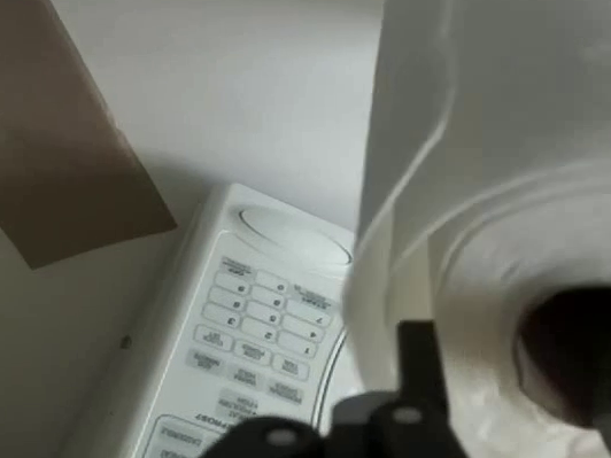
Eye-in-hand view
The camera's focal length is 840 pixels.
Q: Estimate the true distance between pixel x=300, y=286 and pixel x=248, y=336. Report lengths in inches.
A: 2.0
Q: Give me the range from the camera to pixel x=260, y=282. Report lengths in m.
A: 0.415
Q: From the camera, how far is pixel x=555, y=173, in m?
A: 0.150
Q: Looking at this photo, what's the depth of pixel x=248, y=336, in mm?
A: 385
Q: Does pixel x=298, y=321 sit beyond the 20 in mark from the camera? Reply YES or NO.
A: NO
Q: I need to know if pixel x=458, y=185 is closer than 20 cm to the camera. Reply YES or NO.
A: YES
